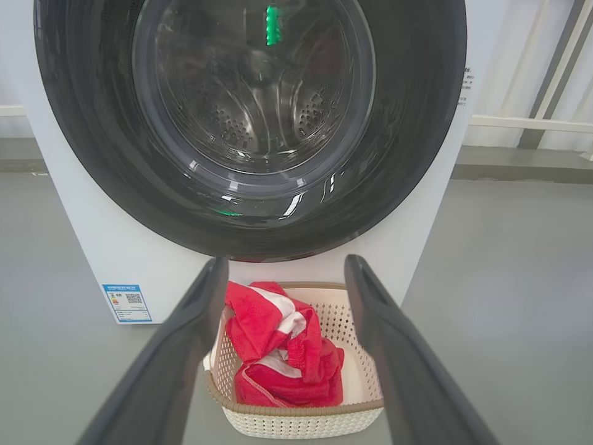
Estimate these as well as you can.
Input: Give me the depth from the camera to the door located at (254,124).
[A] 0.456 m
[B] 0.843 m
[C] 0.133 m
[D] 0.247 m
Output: A
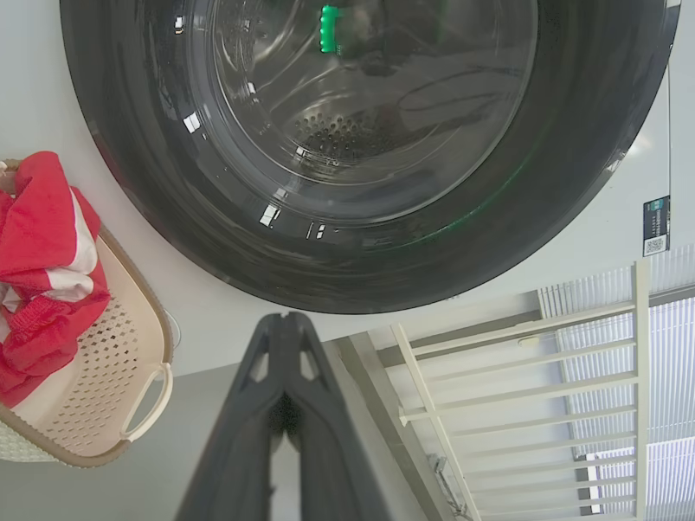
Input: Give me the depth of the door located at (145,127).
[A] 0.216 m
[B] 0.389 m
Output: B
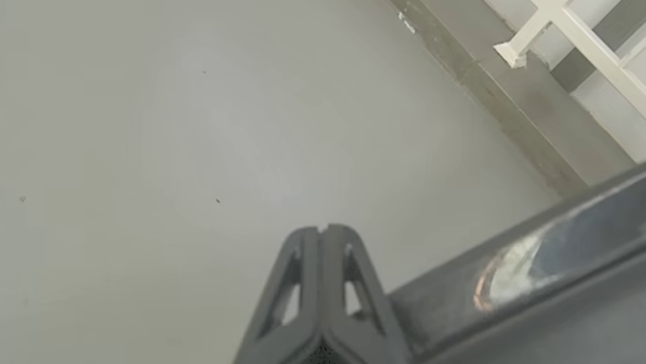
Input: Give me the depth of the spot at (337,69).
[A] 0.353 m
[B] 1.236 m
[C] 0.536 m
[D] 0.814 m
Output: B
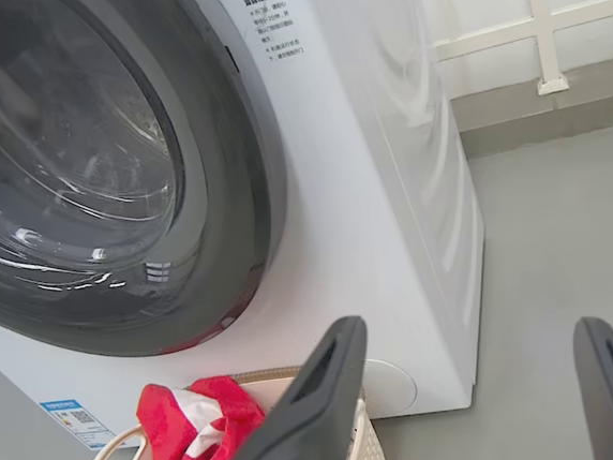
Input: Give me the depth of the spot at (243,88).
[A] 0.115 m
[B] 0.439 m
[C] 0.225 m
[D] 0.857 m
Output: B
